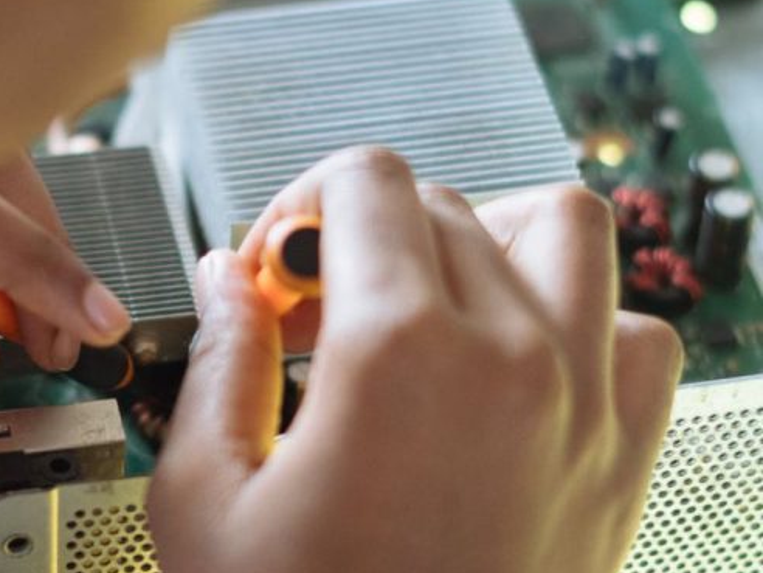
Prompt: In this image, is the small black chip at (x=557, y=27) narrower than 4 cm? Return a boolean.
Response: true

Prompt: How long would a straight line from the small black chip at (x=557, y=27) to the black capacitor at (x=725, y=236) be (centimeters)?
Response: 9.3

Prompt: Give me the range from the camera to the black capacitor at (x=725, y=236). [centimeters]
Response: 51.4

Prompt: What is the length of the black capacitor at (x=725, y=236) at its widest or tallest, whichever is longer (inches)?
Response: 0.8

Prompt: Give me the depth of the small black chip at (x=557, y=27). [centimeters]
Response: 58.7

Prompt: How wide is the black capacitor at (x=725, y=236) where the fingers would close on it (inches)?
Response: 0.4

